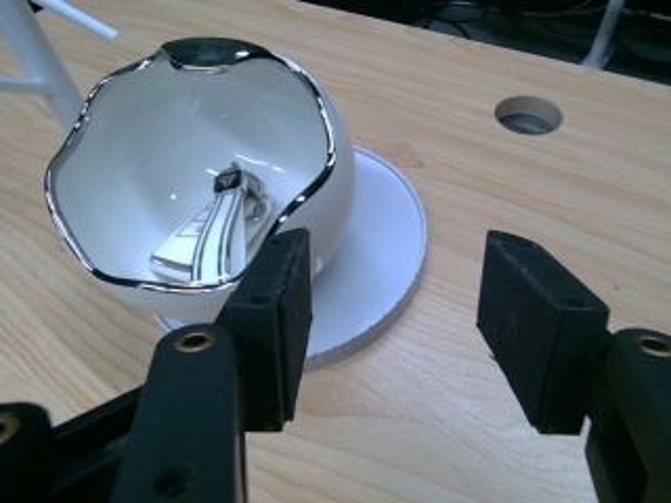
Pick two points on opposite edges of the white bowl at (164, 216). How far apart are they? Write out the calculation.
Physical span ≈ 12.7 cm
Opposite edges: (63, 238), (338, 114)
Apparent span = √((338 − 63)² + (238 − 114)²) = 302 px
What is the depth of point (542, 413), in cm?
8.0
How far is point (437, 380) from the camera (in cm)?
22.2
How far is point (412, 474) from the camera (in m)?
0.197
